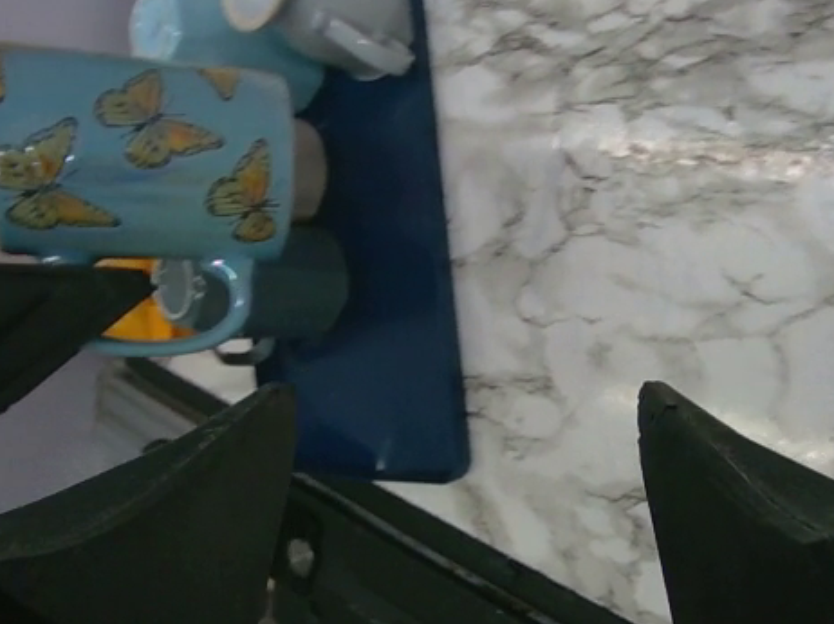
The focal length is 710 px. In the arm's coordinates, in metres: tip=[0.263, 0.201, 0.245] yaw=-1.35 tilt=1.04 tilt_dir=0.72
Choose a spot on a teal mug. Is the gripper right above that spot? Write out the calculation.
Teal mug: pixel (98, 156)
Spot straight below the gripper: (794, 338)
Gap right in the picture ≈ -0.189 m
Gap up in the picture ≈ 0.076 m
Picture right, in the arm's axes = (cos(yaw), sin(yaw)) = (cos(-1.35), sin(-1.35)) = (0.219, -0.976)
Picture up, in the arm's axes = (-sin(yaw), cos(yaw)) = (0.976, 0.219)
Move = gap right * picture right + gap up * picture up = -0.189 * (0.219, -0.976) + 0.076 * (0.976, 0.219) = (0.033, 0.201) m
Goal = tip + move = (0.263, 0.201) + (0.033, 0.201) = (0.296, 0.402) m
Distance to move = sqrt(0.033^2 + 0.201^2) = 0.204 m
Lined up (within 0.02 m)? 0.204 >= 0.02, so no
